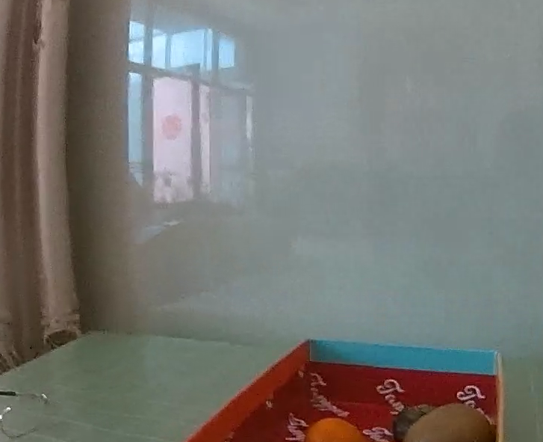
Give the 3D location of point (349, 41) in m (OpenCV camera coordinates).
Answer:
(0.088, -0.223, 0.662)

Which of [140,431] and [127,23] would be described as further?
[127,23]

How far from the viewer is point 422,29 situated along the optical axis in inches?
24.64

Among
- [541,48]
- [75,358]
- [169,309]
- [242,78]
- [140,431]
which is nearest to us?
[140,431]

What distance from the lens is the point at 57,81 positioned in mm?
768

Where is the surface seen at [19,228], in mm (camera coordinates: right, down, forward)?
(-380, -4, 784)

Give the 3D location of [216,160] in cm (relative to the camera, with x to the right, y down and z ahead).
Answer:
(-7.4, -8.1, 73.9)

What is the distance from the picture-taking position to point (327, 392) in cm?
47.9

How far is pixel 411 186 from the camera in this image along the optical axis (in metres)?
0.638

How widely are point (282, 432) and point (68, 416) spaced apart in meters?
0.205

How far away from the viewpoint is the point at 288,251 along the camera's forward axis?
703 mm

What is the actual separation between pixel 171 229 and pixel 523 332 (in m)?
0.479

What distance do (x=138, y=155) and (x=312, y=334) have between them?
355 millimetres

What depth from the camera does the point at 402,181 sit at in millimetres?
643

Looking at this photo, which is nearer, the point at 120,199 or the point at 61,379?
the point at 61,379

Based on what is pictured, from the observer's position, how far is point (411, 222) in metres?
0.640

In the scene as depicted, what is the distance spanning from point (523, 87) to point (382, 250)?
25.6cm

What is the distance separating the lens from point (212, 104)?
0.739m

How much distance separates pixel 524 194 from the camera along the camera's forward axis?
1.921 feet

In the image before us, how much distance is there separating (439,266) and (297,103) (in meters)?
0.266

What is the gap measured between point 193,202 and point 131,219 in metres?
0.111

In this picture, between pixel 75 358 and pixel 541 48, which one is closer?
pixel 541 48

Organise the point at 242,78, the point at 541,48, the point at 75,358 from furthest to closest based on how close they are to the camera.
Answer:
the point at 242,78 > the point at 75,358 > the point at 541,48
